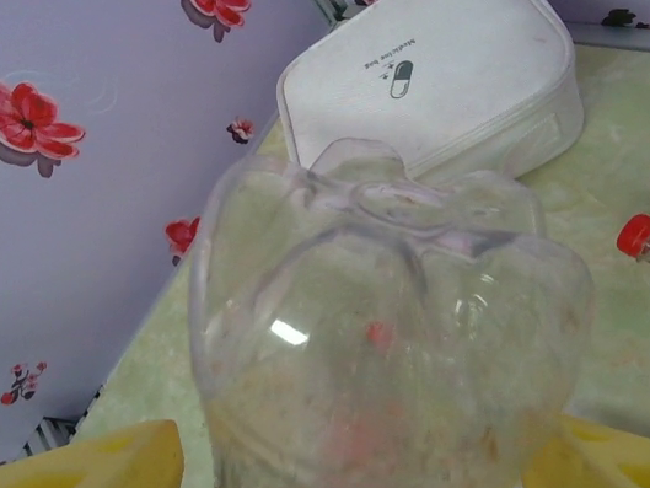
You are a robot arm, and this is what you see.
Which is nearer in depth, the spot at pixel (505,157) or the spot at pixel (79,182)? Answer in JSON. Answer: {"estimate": "spot at pixel (505,157)"}
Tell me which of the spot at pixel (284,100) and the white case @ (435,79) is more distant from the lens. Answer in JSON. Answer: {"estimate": "spot at pixel (284,100)"}
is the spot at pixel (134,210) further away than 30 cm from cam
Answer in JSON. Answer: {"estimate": true}
